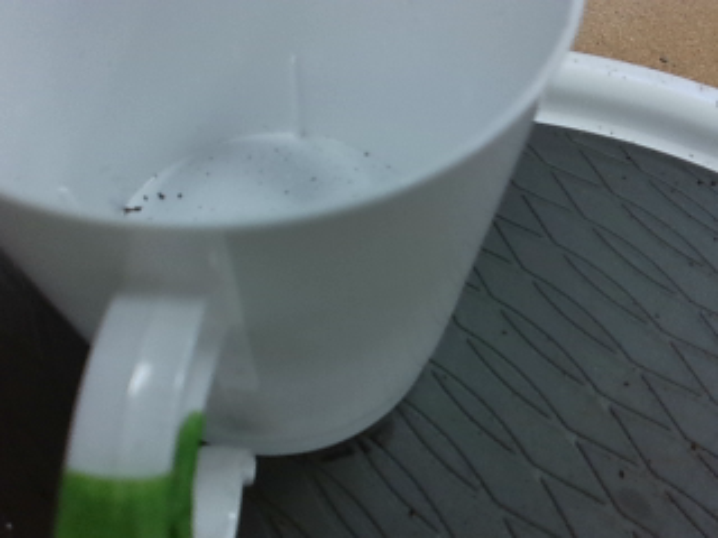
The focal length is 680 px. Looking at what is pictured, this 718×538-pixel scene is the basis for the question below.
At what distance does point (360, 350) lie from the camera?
0.09 m

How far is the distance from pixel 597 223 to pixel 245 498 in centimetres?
9.3

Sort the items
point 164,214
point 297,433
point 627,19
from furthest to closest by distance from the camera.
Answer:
point 627,19
point 164,214
point 297,433

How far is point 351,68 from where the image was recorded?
0.13m

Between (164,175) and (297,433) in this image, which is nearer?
(297,433)

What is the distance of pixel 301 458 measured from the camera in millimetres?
123

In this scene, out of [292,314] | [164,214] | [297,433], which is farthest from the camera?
[164,214]

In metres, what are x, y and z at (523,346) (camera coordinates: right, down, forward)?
(0.030, 0.015, 0.136)

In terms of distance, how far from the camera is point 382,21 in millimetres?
115

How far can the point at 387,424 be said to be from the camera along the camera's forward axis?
12.7cm

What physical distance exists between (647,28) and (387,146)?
1.279ft

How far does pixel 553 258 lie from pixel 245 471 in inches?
3.25

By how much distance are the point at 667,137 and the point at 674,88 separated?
0.01m

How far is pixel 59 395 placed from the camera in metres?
0.13

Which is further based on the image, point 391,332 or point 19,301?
point 19,301

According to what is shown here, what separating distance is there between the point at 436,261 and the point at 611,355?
75 mm

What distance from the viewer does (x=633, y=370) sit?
13.4cm

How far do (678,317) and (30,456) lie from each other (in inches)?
4.93

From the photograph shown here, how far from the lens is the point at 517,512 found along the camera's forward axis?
119 mm

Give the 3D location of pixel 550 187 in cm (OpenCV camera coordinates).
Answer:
(4.1, -1.8, 15.6)

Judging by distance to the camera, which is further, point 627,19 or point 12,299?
point 627,19

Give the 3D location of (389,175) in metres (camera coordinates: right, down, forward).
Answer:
(0.004, -0.019, 0.139)

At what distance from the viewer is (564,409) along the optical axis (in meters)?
0.13
